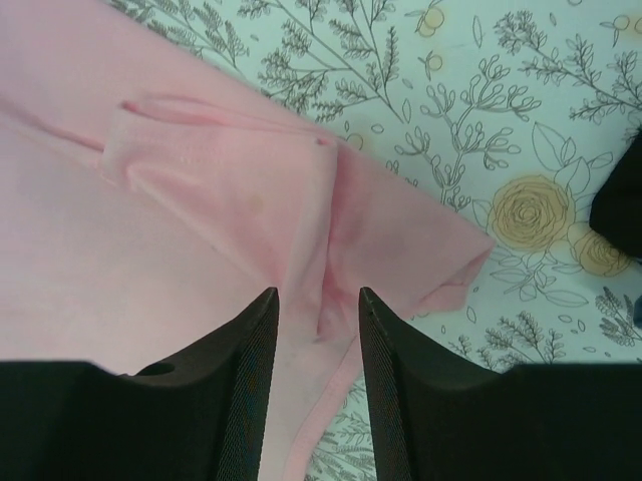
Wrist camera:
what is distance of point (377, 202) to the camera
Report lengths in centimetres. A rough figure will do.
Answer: around 21 centimetres
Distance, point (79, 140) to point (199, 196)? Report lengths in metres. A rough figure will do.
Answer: around 0.09 metres
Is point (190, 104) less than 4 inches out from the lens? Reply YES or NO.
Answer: NO
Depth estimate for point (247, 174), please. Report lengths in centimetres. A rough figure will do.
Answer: around 23 centimetres
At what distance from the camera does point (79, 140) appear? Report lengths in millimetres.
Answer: around 248 millimetres
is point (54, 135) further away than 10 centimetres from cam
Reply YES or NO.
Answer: YES
